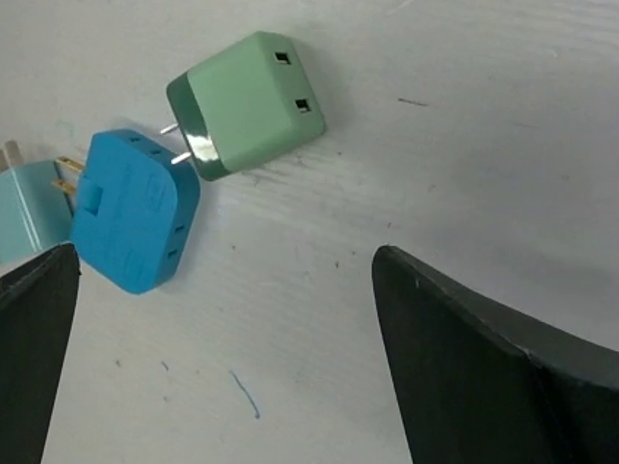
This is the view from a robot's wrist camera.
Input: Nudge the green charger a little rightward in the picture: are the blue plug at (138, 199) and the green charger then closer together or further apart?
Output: further apart
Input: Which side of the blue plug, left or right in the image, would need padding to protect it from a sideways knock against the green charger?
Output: right
